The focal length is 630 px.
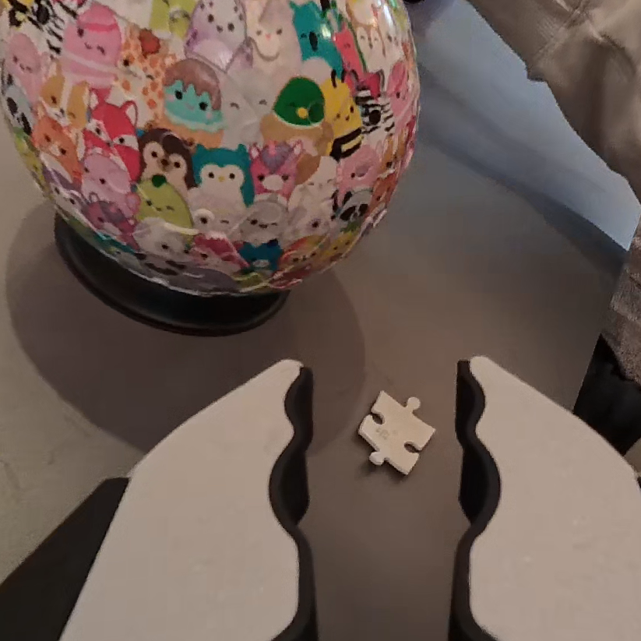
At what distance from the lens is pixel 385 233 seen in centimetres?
33.3

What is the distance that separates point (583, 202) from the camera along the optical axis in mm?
455

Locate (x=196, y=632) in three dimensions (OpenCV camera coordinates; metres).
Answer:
(-0.013, 0.035, 0.068)

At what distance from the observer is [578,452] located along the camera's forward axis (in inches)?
3.62

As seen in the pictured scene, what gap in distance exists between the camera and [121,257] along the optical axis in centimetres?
20.4

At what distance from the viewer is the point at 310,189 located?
180 millimetres

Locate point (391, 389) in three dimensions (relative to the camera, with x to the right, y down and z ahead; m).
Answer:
(0.032, 0.030, 0.262)

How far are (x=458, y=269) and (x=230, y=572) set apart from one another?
0.921 ft

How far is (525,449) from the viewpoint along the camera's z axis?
0.307ft

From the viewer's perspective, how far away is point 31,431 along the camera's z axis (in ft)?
0.644

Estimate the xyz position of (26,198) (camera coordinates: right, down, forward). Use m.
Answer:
(-0.106, -0.043, 0.258)

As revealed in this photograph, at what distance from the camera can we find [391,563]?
20.6 cm

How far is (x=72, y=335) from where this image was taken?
0.736 feet

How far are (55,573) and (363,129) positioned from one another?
0.457ft
